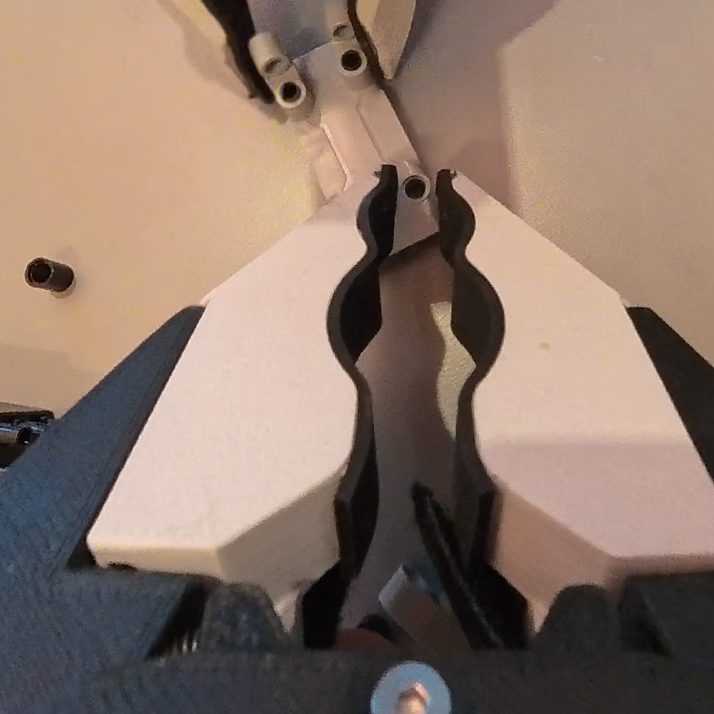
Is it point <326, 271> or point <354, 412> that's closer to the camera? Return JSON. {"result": "point <354, 412>"}
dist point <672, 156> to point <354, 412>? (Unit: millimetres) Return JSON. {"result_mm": 111}
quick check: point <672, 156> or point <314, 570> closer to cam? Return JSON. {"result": "point <314, 570>"}
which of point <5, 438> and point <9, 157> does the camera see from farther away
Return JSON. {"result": "point <9, 157>"}
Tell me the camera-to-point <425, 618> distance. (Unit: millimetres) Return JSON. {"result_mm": 146}
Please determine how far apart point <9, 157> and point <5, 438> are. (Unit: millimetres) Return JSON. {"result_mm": 78}
